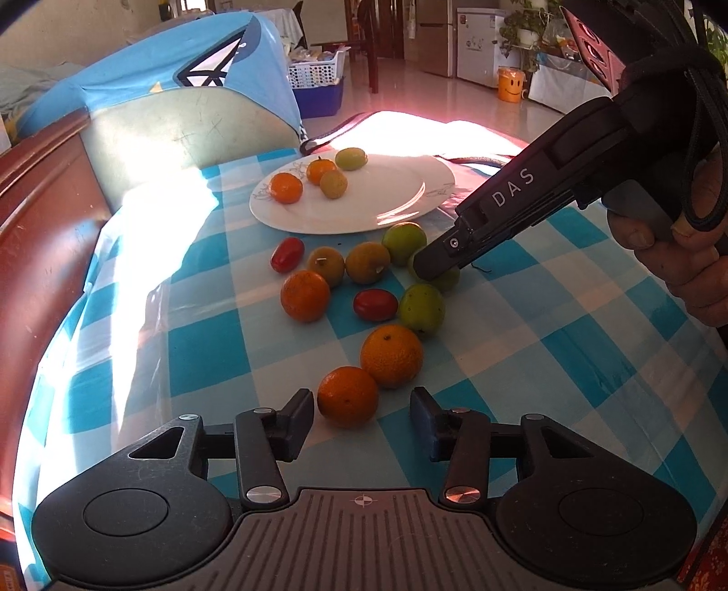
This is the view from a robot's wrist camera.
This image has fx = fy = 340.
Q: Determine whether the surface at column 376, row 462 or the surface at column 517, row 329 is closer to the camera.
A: The closer one is the surface at column 376, row 462.
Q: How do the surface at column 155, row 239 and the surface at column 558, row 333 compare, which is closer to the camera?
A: Should be the surface at column 558, row 333.
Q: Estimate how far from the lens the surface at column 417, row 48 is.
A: It's roughly 269.6 cm from the lens.
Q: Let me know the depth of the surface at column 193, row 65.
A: Estimated at 31.3 cm.
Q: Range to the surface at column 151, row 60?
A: Approximately 28.2 cm.
